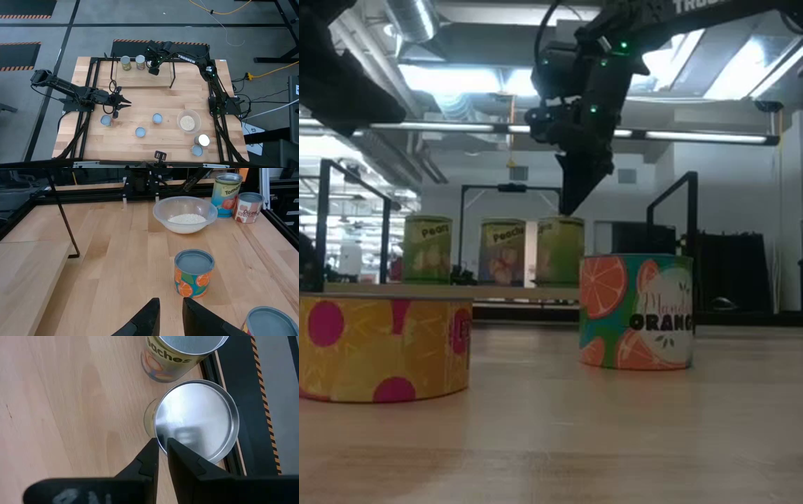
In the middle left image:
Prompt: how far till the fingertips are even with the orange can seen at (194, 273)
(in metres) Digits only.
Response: 0.176

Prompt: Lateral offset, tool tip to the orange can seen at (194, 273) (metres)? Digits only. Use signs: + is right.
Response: 0.053

